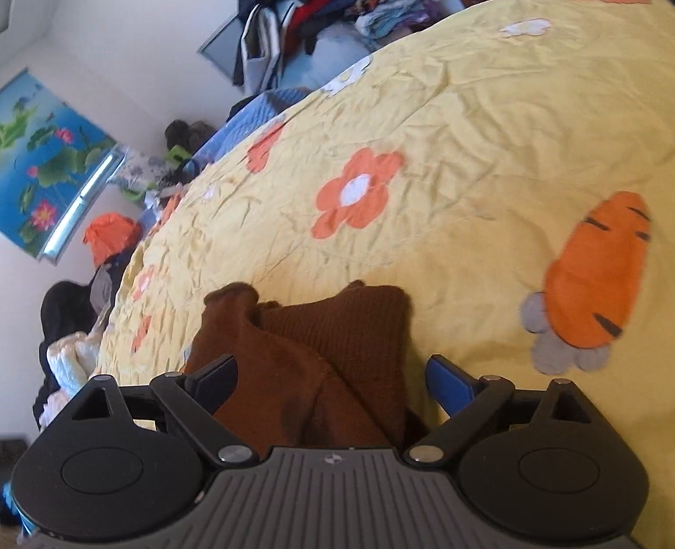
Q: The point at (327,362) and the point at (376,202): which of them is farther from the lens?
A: point at (376,202)
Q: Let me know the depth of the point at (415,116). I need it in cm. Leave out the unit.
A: 26.8
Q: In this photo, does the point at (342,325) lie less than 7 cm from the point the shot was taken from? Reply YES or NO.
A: NO
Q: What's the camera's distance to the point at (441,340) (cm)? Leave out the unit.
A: 15.1
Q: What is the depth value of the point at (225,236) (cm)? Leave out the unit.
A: 41.8
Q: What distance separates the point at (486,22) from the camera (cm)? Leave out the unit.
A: 28.1
